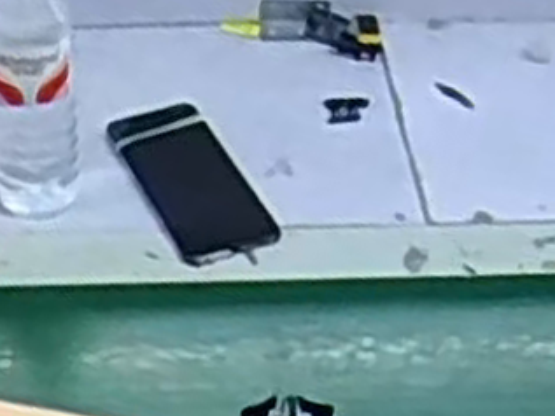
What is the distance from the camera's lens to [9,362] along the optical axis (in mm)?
843

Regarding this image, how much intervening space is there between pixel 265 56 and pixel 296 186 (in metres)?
0.17

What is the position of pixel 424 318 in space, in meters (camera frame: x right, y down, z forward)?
(0.096, 0.072, 0.892)

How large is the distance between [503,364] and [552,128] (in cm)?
23.4

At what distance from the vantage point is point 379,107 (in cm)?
104.3

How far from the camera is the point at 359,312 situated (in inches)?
35.30

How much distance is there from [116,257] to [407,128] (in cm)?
25.2

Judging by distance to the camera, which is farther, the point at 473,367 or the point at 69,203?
the point at 69,203

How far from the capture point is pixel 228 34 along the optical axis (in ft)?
3.67

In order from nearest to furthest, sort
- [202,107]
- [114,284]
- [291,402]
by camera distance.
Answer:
1. [291,402]
2. [114,284]
3. [202,107]

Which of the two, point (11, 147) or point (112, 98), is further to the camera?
point (112, 98)

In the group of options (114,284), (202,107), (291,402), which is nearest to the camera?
(291,402)

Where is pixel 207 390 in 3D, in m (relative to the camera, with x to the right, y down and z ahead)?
(-0.044, 0.113, 0.840)

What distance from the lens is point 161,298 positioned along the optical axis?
897mm

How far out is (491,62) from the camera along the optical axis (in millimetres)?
1091

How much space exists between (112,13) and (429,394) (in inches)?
19.73

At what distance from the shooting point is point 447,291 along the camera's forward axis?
36.02 inches

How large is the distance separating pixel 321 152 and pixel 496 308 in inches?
7.25

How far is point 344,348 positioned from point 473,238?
0.14m

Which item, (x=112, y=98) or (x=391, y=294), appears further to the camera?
(x=112, y=98)

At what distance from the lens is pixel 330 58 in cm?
109.5

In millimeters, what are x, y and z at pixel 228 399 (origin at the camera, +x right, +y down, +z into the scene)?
(-31, 118, 838)

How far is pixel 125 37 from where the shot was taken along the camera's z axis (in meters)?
1.10
